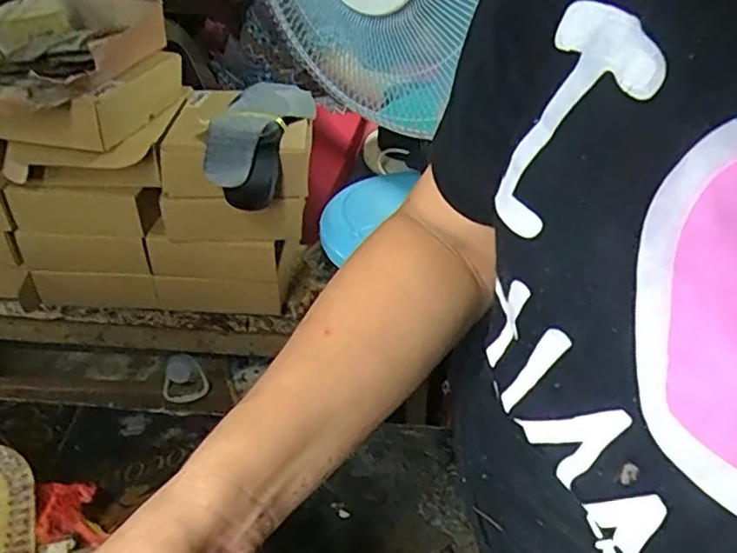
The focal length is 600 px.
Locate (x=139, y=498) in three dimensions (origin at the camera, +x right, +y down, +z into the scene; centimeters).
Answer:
(-16.1, 15.6, 42.4)

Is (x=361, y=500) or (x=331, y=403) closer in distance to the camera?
(x=331, y=403)

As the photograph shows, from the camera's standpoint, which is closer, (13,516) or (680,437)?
(680,437)

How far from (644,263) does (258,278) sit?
794 mm

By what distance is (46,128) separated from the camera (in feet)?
2.55

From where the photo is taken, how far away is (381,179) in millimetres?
920

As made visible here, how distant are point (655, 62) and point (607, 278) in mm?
73

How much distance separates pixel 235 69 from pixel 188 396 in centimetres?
75.8

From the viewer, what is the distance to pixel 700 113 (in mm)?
179

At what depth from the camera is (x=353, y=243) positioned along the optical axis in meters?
0.82

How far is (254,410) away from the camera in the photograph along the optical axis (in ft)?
0.96

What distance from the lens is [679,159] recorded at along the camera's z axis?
18.7cm

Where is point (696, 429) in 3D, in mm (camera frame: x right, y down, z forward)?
(105, 49, 193)

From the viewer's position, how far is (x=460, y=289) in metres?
0.35

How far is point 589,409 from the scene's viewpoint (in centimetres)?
23.5

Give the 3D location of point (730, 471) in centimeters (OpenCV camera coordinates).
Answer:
(10.7, 5.8, 17.8)

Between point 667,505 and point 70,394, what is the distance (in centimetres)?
122.8

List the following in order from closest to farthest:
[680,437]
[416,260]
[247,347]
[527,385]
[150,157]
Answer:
[680,437] → [527,385] → [416,260] → [150,157] → [247,347]

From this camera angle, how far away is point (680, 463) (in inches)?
7.62

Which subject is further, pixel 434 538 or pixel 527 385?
pixel 434 538

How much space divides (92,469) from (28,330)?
30.18 inches

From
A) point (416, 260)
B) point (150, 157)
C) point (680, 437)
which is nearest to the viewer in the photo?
point (680, 437)

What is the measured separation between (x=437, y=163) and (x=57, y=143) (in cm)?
65.0
